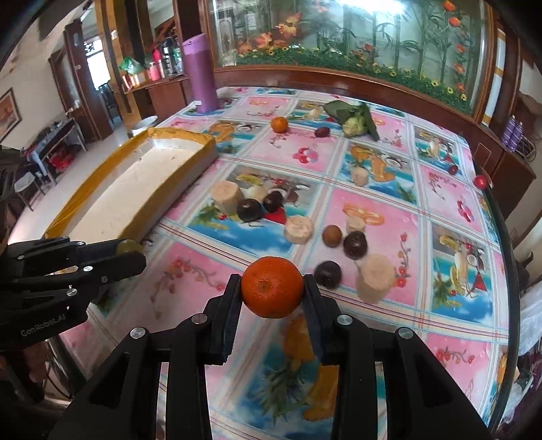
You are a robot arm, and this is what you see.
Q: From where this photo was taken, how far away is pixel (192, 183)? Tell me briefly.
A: 284 millimetres.
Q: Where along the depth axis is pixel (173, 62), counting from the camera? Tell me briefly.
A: Pixel (173, 62) sits about 1197 millimetres away.
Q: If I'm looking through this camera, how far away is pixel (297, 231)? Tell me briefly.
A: 206 millimetres.
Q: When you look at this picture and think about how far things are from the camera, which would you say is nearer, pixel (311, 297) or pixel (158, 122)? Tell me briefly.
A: The nearer one is pixel (311, 297).
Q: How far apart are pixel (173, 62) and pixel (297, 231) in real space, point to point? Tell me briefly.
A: Best guess: 1884 millimetres.
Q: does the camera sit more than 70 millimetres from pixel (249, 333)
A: Yep.
